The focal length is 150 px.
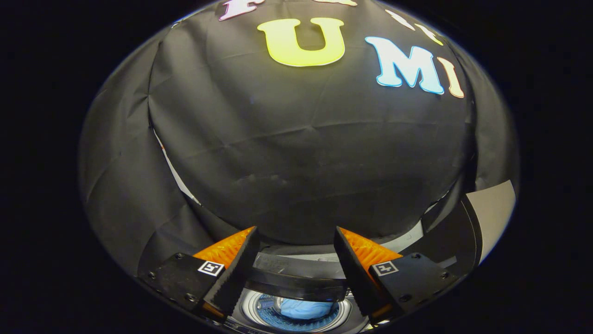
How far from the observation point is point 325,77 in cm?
42.0

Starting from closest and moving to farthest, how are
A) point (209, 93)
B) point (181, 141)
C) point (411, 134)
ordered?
point (209, 93) → point (181, 141) → point (411, 134)

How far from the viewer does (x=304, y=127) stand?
521 mm

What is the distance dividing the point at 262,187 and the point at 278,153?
0.19m

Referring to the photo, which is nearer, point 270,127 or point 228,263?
point 228,263

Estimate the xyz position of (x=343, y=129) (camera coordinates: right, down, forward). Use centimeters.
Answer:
(16.1, -17.4, 52.9)

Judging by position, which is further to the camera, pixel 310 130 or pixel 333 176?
pixel 333 176

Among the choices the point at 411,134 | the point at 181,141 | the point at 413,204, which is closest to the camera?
the point at 181,141

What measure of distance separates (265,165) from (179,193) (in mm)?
413

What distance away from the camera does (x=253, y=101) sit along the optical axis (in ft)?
1.44

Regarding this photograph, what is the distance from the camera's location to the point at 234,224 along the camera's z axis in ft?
2.35

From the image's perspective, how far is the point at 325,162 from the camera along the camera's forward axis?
0.60 meters

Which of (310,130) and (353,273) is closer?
(353,273)

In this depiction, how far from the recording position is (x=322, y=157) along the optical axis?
0.59 m

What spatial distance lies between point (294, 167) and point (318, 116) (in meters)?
0.25

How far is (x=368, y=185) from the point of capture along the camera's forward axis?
2.150ft

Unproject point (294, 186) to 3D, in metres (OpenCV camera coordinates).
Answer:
(-0.026, 0.086, 0.649)

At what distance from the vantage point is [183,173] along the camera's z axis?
48.5 centimetres

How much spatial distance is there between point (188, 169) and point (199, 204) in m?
0.22

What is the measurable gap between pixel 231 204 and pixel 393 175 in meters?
0.79

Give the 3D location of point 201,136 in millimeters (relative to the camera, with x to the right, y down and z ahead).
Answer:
(-362, -140, 445)

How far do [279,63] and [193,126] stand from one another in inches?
15.56

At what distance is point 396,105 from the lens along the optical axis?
452 millimetres
